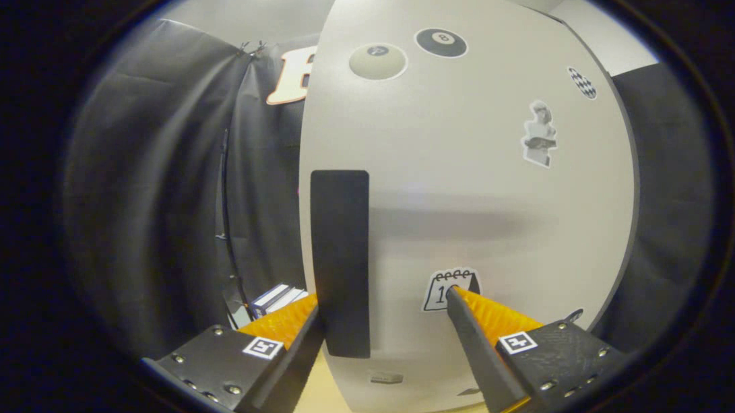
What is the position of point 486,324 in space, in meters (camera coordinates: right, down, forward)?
(0.063, 0.075, 0.092)

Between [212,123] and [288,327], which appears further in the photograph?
[212,123]

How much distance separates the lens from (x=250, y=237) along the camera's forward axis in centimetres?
72.1

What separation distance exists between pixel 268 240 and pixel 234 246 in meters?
0.170

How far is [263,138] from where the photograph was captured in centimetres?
70.2

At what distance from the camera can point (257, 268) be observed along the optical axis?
28.54 inches

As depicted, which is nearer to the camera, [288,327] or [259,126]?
[288,327]

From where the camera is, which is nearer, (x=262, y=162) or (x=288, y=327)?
(x=288, y=327)

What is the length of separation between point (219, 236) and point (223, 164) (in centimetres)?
30.1

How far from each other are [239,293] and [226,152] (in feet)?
2.035

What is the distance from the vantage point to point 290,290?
21.38 inches

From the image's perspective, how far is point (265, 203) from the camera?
711mm

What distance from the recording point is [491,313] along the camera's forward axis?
10.1cm

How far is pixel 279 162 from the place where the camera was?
2.289 ft

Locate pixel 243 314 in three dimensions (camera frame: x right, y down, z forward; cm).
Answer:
(-53.3, 51.0, 71.1)

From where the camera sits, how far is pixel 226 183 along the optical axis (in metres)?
0.703

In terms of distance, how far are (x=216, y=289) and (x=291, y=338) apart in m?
0.815

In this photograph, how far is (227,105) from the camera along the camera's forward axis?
0.642 m

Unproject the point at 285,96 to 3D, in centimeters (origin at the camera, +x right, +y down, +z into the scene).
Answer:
(-31.3, -46.3, 68.5)

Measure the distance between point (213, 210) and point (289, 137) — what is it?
0.399 m

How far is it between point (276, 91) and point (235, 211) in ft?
1.758
